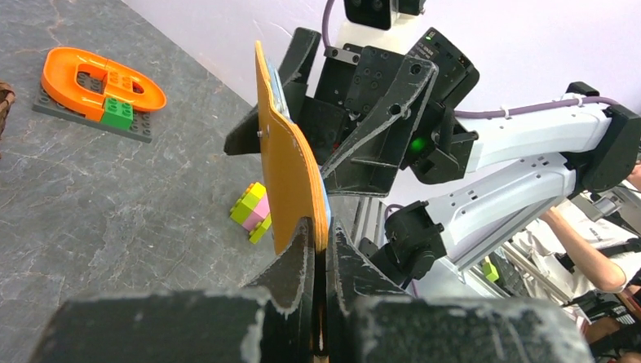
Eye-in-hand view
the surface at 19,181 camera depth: 329 mm
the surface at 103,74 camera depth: 486 mm
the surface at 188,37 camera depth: 784 mm
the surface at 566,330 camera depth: 31 mm
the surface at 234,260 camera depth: 425 mm
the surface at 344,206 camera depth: 716 mm
